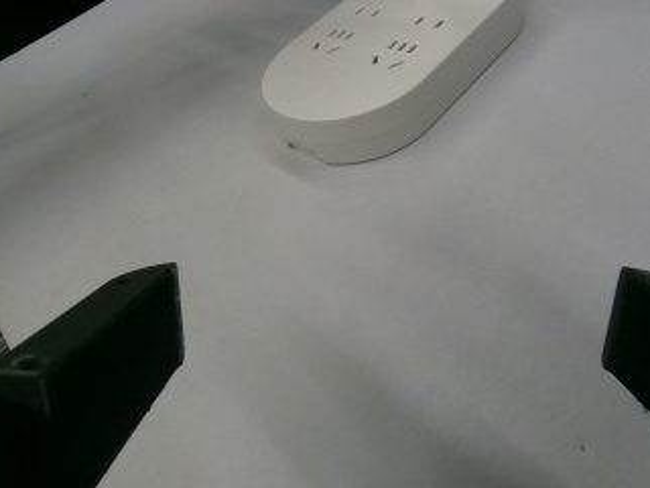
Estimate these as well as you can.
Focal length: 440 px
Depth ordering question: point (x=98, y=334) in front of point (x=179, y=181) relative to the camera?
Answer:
yep
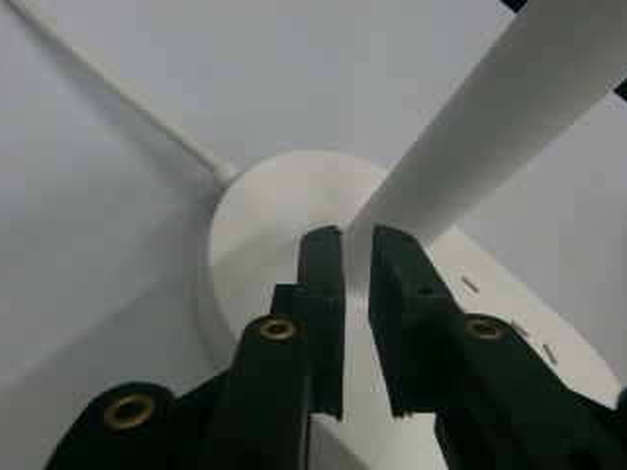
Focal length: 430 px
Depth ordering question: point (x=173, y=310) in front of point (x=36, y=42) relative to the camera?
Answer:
yep
